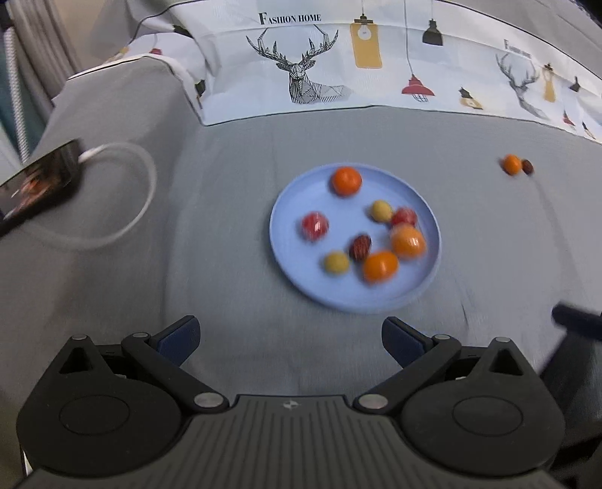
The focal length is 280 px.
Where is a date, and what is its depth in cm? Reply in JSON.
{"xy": [360, 246], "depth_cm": 29.2}
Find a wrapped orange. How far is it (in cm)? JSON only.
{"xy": [408, 241], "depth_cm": 28.2}
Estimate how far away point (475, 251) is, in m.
0.299
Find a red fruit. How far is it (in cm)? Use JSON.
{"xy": [405, 217], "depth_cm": 30.5}
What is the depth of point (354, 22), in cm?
42.4
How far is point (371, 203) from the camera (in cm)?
33.1
